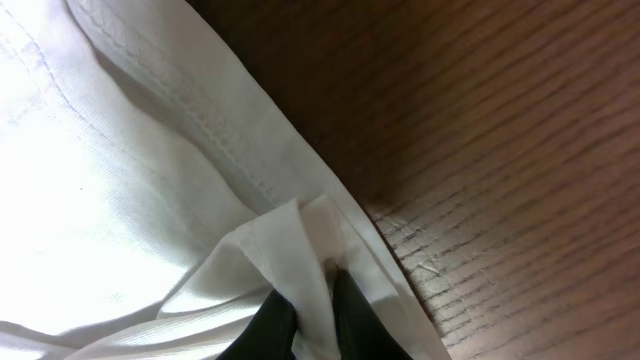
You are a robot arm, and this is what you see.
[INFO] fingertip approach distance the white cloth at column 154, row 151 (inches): 0.4
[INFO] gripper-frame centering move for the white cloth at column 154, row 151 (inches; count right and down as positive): -1.7, -1.7
